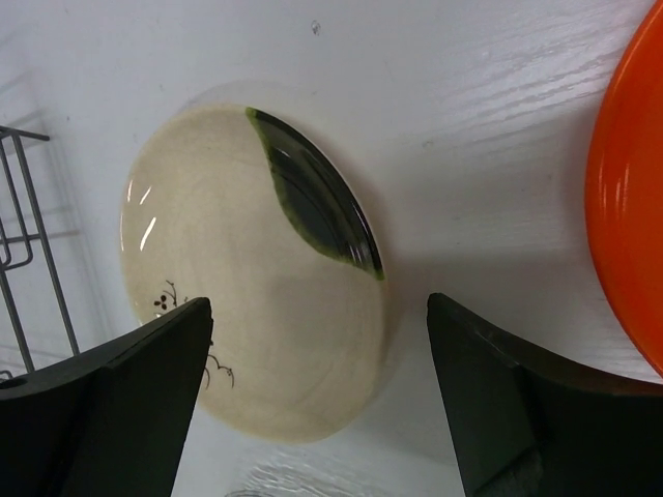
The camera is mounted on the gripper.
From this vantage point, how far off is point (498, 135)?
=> about 126 mm
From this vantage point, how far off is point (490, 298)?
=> about 139 mm
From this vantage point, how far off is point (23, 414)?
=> about 59 mm
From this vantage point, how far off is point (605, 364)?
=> about 126 mm
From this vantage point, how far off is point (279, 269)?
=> about 183 mm
